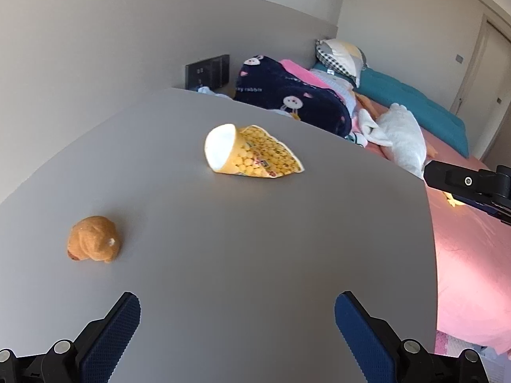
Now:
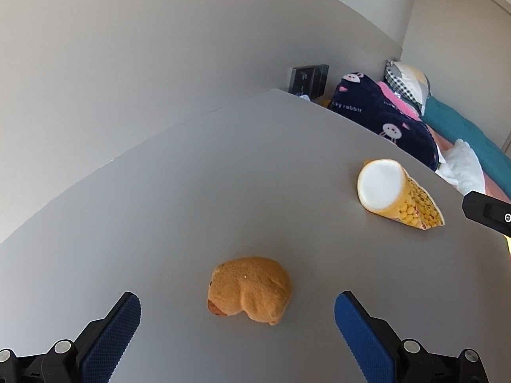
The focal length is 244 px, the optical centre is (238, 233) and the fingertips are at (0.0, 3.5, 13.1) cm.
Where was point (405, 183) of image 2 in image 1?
[237, 139]
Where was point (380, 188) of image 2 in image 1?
[219, 149]
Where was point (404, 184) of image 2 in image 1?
[236, 140]
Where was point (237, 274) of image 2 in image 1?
[78, 228]
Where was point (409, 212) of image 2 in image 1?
[247, 164]
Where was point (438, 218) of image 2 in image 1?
[295, 165]
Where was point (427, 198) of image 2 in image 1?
[284, 150]
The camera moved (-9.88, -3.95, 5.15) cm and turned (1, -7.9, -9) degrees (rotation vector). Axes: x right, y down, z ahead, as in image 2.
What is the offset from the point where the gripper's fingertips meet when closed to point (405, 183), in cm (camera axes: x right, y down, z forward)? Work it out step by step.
Match in image 1: (237, 139)
Lens distortion: too large to triangulate
Depth by eye: about 16.7 cm
Right of the camera: about 14.1 cm
Down from the camera: about -4.2 cm
Offset = (right, down, depth) - fingertips = (14.1, -4.2, 16.7) - (0.0, 3.5, 13.1) = (14.1, -7.7, 3.6) cm
Between the fingers? no
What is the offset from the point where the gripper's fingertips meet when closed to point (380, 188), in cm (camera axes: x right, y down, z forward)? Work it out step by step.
Match in image 1: (219, 149)
Lens distortion: too large to triangulate
Depth by eye: about 18.3 cm
Right of the camera: about 12.4 cm
Down from the camera: about -3.9 cm
Offset = (right, down, depth) - fingertips = (12.4, -3.9, 18.3) - (0.0, 3.5, 13.1) = (12.4, -7.4, 5.2) cm
Between the fingers? no
